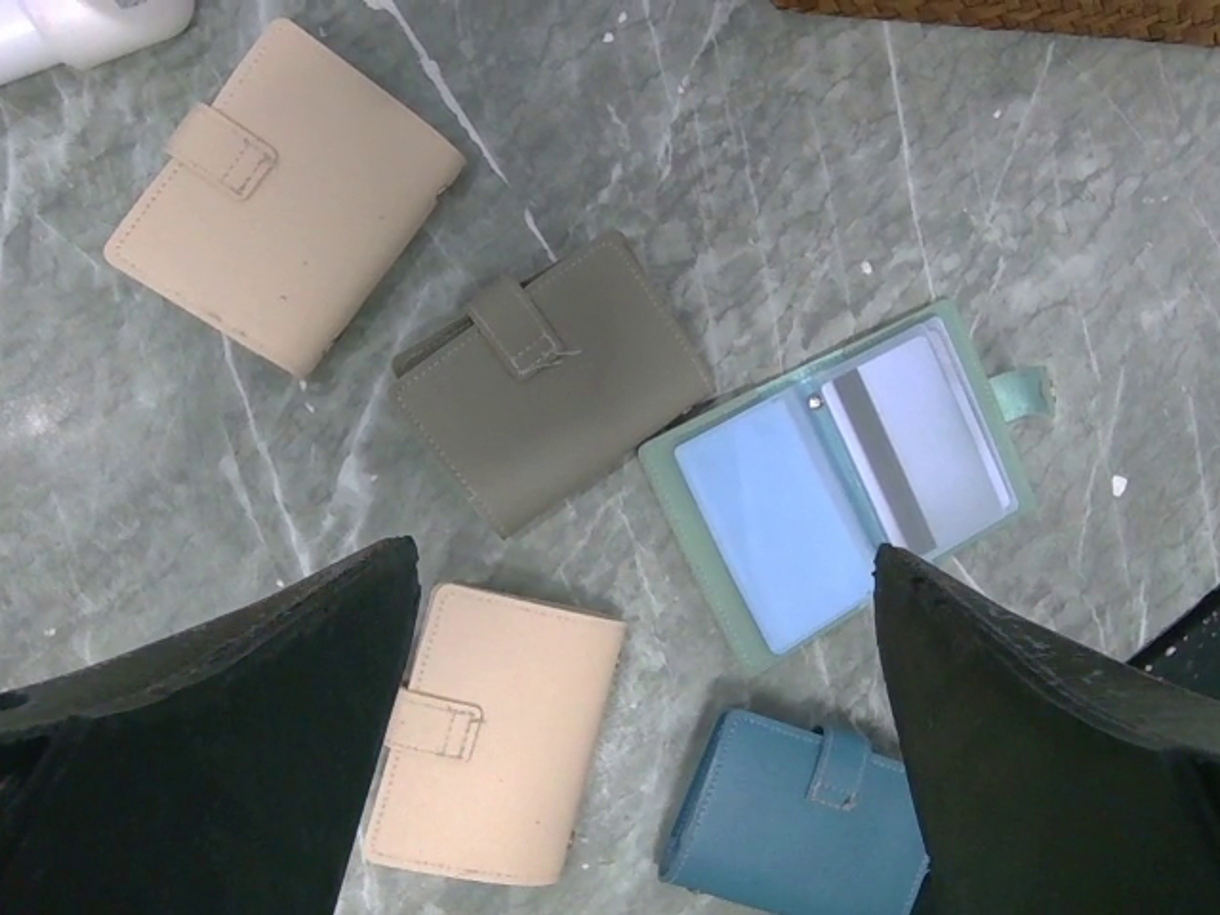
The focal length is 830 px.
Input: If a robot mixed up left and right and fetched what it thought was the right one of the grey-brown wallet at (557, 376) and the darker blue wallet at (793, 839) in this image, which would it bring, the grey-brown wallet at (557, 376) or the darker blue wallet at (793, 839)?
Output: the grey-brown wallet
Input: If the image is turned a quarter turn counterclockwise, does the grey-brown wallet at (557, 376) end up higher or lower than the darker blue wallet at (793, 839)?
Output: lower
